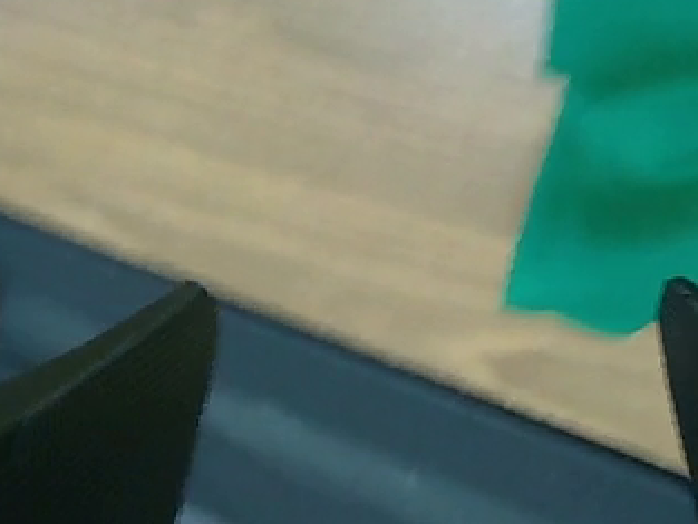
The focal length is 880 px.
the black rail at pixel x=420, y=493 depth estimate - 13.3 inches
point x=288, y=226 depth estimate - 12.0 inches
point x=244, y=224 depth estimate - 12.4 inches
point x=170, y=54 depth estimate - 11.5 inches
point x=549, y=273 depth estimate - 9.2 inches
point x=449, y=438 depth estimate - 12.4 inches
